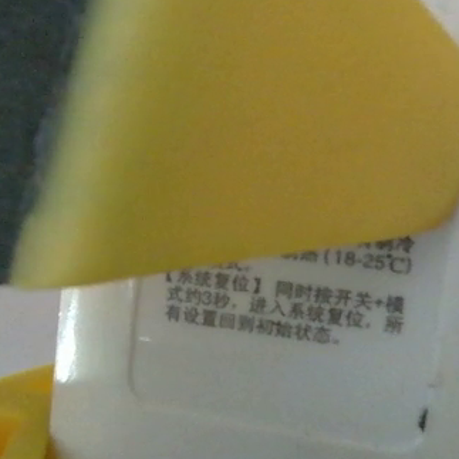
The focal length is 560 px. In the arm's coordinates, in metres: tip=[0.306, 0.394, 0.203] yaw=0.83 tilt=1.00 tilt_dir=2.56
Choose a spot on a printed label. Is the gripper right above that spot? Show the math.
Printed label: at (282, 319)
Spot straight below the gripper: (265, 383)
Offset right in the image ≈ 0.011 m
Offset up in the image ≈ -0.001 m
Image right, in the arm's axes = (cos(yaw), sin(yaw)) = (cos(0.83), sin(0.83)) = (0.675, 0.738)
Image up, in the arm's axes = (-sin(yaw), cos(yaw)) = (-0.738, 0.675)
Move = offset right × image right + offset up × image up = 0.011 × (0.675, 0.738) + (-0.001) × (-0.738, 0.675) = (0.008, 0.007) m
New position = tip + move = (0.306, 0.394) + (0.008, 0.007) = (0.314, 0.401) m
Length of the move = √(0.008² + 0.007²) = 0.011 m
Lined up (within 0.02 m)? 0.011 < 0.02, so yes
